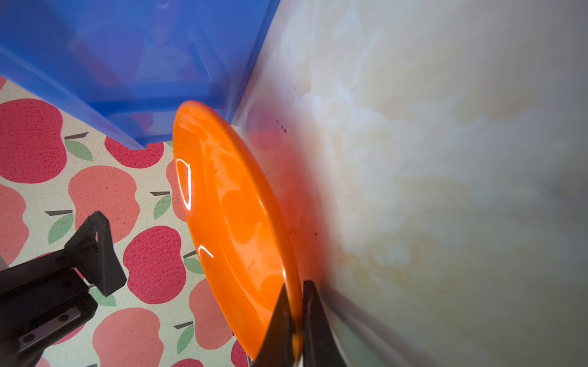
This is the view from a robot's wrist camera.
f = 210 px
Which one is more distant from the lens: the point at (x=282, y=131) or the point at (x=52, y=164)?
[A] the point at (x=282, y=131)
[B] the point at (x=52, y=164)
[B]
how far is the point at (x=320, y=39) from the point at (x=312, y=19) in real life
0.8 centimeters
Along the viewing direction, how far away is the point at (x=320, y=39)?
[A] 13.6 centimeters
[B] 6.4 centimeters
[B]
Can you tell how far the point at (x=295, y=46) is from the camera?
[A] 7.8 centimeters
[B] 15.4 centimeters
[A]
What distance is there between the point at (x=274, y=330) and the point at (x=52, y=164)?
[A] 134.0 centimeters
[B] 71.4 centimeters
[B]
